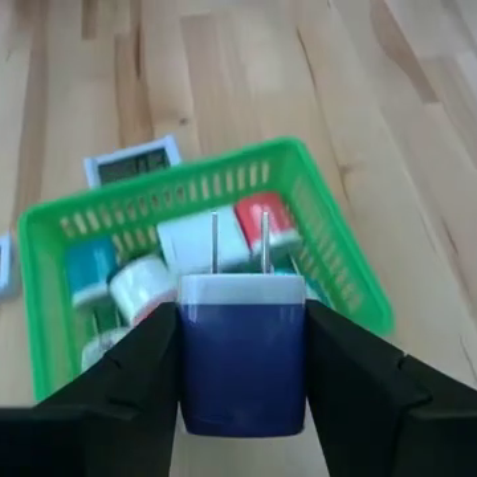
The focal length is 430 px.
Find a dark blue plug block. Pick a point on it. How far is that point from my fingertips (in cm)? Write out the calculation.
Where the fingertips would meet: pixel (243, 317), depth ≈ 11.0 cm
Dark blue plug block: pixel (243, 358), depth ≈ 8.6 cm
Forward = object depth - fingertip depth = 8.6 - 11.0 = -2.4 cm
Right of the fingertips ≈ -0.2 cm
Down from the fingertips ≈ 0.4 cm
Straight-line distance = √(forward² + right² + down²) = √((-2.4)² + (-0.2)² + 0.4²) = 2.4 cm
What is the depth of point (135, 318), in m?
0.19
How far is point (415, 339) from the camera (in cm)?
22.7
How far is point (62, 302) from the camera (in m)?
0.21
